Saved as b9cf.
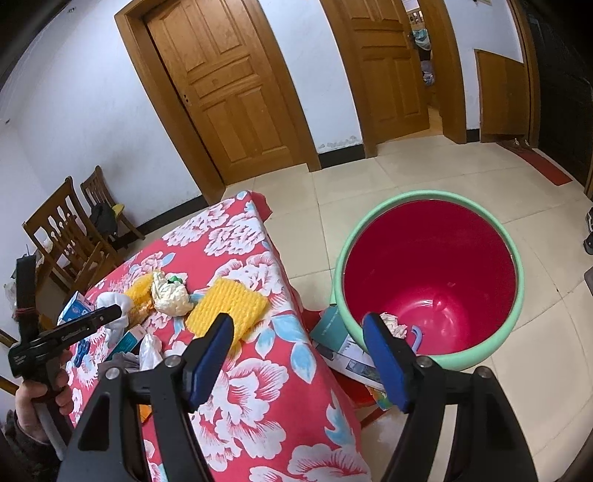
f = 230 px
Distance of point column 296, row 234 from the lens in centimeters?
Depth: 121 cm.

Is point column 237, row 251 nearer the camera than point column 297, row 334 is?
No

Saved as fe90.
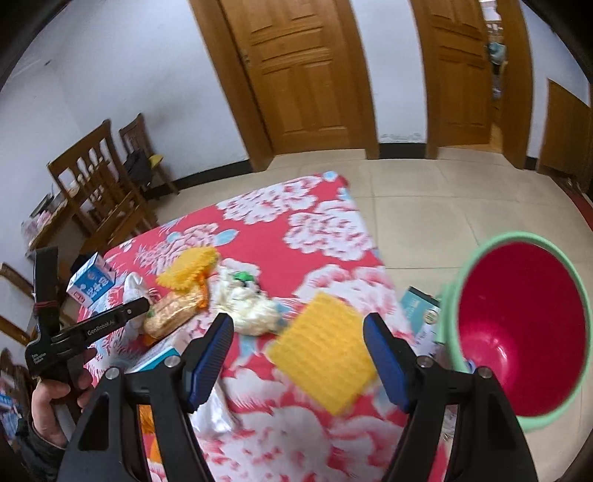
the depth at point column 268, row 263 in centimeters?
Close to 26 cm.

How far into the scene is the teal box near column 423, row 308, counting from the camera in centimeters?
44 cm, roughly.

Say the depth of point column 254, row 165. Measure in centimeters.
Approximately 171 cm.

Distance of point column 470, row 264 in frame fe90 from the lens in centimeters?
22 cm.

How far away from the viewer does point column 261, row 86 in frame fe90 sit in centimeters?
Depth: 140 cm.

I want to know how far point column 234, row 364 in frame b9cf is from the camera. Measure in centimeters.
The camera is 20 cm from point column 234, row 364 in frame b9cf.

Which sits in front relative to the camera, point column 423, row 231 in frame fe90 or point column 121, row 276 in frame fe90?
Point column 121, row 276 in frame fe90 is nearer the lens.

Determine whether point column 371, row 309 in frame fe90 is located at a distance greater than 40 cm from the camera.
No

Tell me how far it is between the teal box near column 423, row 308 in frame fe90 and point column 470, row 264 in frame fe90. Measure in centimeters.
My estimate is 26 cm.

